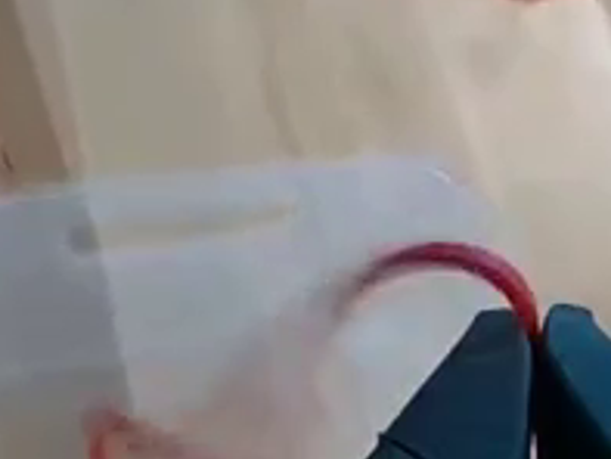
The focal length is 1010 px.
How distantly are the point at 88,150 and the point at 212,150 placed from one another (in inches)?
1.52

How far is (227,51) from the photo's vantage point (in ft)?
1.166

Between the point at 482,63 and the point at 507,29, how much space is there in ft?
0.079

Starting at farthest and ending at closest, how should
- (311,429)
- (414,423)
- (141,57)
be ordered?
(141,57) → (311,429) → (414,423)

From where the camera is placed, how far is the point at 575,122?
1.263 ft

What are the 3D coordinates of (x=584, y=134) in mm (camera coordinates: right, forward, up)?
(110, 383, 37)

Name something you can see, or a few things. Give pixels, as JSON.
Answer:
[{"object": "red rubber band", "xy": [497, 274]}]

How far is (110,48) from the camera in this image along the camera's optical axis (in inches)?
13.52

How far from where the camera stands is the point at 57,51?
13.27 inches

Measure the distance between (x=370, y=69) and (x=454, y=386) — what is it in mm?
296

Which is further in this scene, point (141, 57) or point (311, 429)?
point (141, 57)

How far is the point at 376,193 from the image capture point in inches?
10.49

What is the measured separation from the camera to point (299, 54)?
14.30 inches

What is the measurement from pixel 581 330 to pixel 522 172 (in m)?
0.280

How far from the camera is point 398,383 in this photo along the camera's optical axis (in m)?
0.316

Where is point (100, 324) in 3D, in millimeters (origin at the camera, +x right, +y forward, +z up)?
(-57, 300, -27)

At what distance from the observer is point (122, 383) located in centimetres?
29.4
